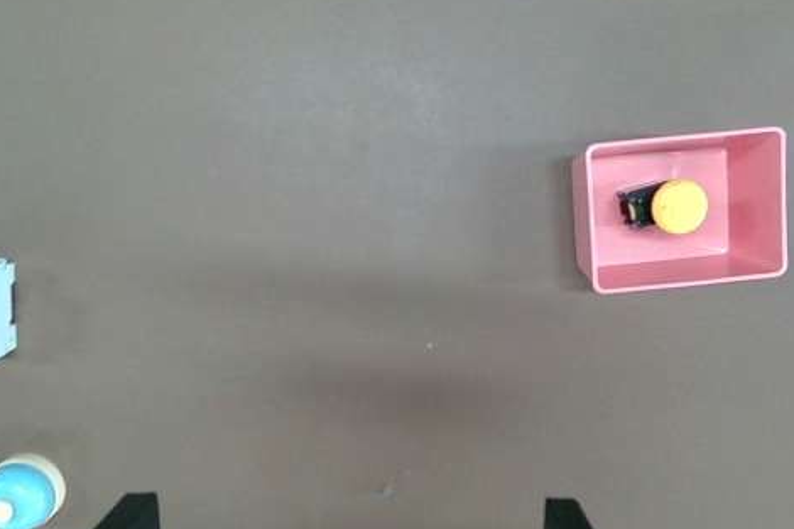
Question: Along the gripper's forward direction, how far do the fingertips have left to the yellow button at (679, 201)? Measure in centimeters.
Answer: 30.3

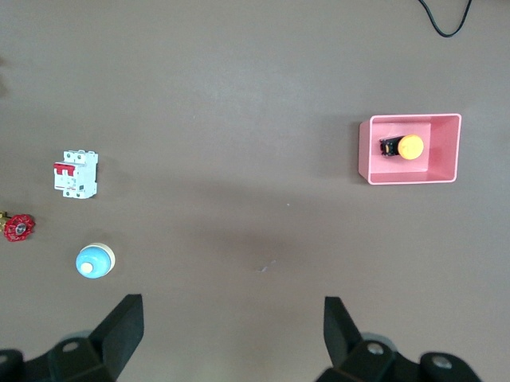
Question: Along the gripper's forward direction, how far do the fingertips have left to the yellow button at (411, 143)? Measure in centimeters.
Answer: 32.0

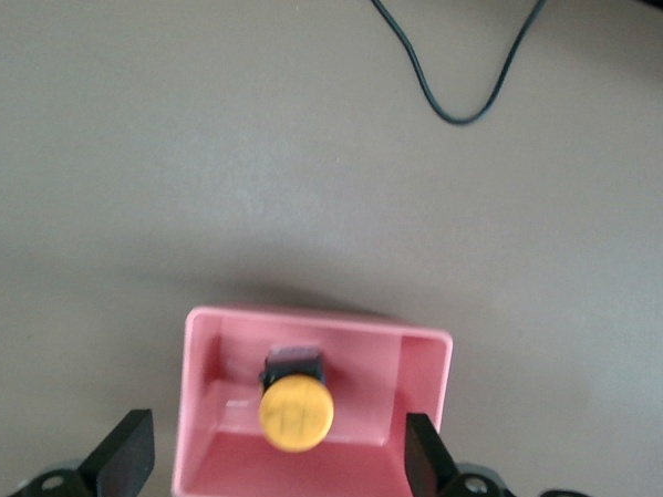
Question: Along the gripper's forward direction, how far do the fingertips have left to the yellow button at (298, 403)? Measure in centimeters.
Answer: 5.6

